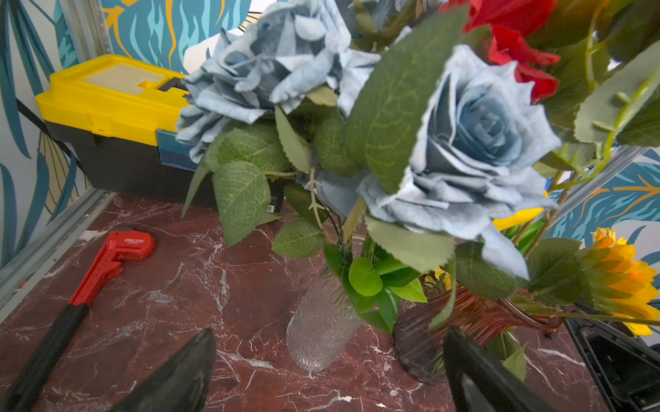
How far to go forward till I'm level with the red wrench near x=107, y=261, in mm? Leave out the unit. 195
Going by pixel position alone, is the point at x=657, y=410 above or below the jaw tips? below
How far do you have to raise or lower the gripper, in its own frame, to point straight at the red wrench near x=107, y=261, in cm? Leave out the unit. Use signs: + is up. -12
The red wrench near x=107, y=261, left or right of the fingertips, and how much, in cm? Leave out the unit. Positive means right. -31
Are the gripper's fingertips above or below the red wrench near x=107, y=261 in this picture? below
